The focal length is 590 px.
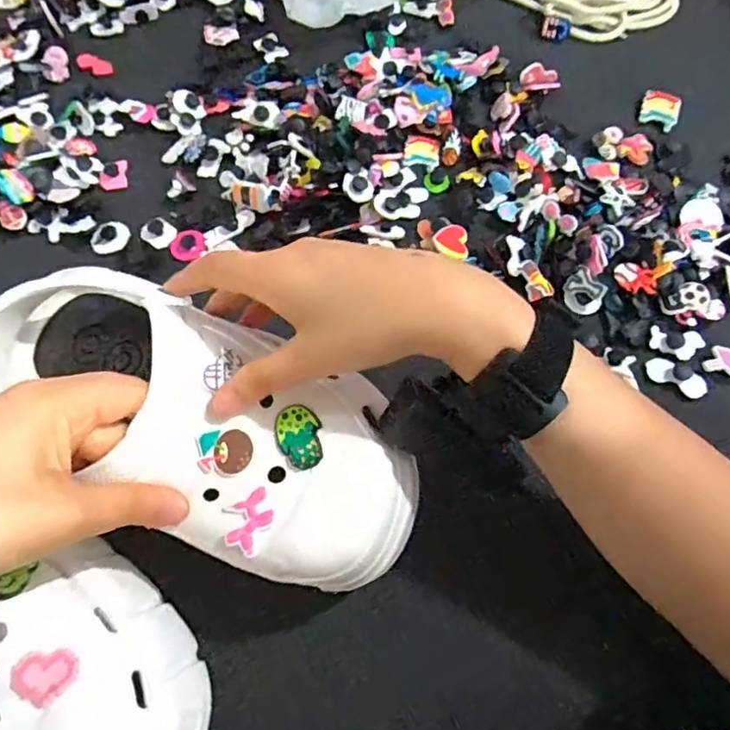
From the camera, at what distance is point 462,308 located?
0.795 ft

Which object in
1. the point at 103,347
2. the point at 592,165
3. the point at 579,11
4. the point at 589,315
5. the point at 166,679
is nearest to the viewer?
the point at 166,679

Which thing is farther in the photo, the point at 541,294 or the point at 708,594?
the point at 541,294

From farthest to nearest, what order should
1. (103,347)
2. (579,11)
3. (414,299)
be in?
(579,11) → (103,347) → (414,299)

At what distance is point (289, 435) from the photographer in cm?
29.3

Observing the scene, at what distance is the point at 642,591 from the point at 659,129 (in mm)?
344

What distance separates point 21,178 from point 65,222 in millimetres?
45

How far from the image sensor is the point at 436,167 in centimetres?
43.8

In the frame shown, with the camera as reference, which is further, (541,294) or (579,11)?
(579,11)

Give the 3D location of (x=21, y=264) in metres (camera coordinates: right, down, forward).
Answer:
(-0.248, -0.076, 0.445)

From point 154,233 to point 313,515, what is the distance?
262 mm

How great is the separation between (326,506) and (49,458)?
11.6 cm

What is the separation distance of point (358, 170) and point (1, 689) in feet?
1.15

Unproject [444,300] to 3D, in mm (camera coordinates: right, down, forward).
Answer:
(34, -28, 243)

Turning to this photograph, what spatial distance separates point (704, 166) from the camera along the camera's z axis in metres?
0.43

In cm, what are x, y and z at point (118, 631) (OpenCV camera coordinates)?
(-11.3, 12.2, 29.1)

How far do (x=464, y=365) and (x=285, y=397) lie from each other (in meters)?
0.10

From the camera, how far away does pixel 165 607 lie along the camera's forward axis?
12.73 inches

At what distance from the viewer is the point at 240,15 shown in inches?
20.03

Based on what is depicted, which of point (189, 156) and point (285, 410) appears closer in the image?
point (285, 410)

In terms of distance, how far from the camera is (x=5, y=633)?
26.4 cm

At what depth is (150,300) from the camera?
317 mm

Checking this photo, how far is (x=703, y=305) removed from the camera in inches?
14.40
